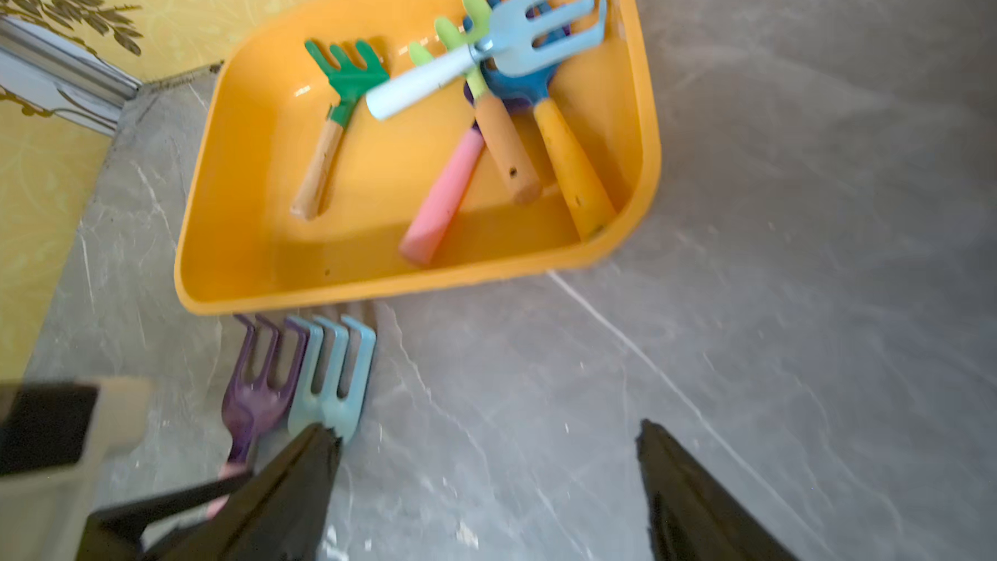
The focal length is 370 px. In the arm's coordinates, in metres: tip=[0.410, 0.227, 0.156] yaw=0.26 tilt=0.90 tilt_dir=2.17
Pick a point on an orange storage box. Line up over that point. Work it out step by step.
Orange storage box: pixel (255, 259)
Spot straight below the gripper: (569, 410)
Gap right in the image: about -0.275 m
Gap up in the image: about 0.110 m
Image right, in the arm's axes = (cos(yaw), sin(yaw)) = (cos(0.26), sin(0.26)) = (0.966, 0.257)
Image up, in the arm's axes = (-sin(yaw), cos(yaw)) = (-0.257, 0.966)
Move = gap right * image right + gap up * image up = -0.275 * (0.966, 0.257) + 0.110 * (-0.257, 0.966) = (-0.294, 0.036) m
New position = tip + move = (0.410, 0.227) + (-0.294, 0.036) = (0.116, 0.263) m
Length of the move = sqrt((-0.294)^2 + 0.036^2) = 0.296 m
Lined up already (within 0.02 m)? 0.296 >= 0.02, so no
